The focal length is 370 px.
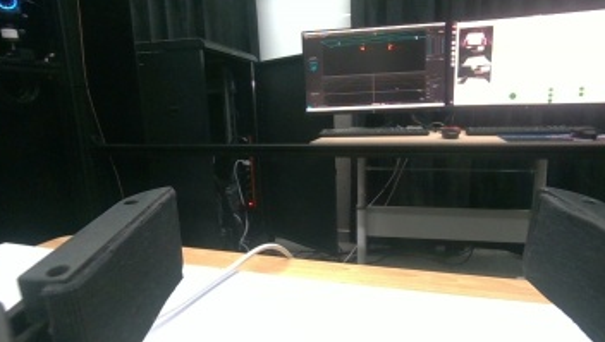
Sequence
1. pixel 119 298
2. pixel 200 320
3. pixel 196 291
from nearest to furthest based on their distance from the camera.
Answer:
pixel 119 298 → pixel 200 320 → pixel 196 291

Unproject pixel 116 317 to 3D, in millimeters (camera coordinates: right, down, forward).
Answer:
(-33, 26, 67)

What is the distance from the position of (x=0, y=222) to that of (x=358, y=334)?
4.329ft

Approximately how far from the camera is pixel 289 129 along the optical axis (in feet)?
7.098

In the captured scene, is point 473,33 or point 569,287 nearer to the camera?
point 569,287

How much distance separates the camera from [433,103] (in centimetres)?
162.5

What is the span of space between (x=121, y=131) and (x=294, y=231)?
1109 millimetres

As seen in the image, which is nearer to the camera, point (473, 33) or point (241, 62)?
point (473, 33)

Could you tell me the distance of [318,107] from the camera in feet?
5.734

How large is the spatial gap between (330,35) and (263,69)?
0.660m

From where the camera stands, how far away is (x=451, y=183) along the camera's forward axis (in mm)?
2057

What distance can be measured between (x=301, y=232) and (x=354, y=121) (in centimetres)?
73.8

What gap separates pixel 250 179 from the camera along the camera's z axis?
2.151 metres

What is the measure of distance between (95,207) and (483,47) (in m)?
1.657

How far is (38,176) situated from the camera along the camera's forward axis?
51.40 inches

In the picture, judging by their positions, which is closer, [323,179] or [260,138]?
[323,179]

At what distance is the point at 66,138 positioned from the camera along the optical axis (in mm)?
1344

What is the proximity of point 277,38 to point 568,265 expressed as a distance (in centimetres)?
245.2

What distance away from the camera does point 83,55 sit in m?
1.372

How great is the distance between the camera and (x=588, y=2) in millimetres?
1776

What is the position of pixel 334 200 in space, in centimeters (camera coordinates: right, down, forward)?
(17.3, 15.7, 200.2)

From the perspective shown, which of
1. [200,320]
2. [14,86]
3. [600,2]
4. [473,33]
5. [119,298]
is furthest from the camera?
[600,2]

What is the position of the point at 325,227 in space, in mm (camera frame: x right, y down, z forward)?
(131, 315, 2064)
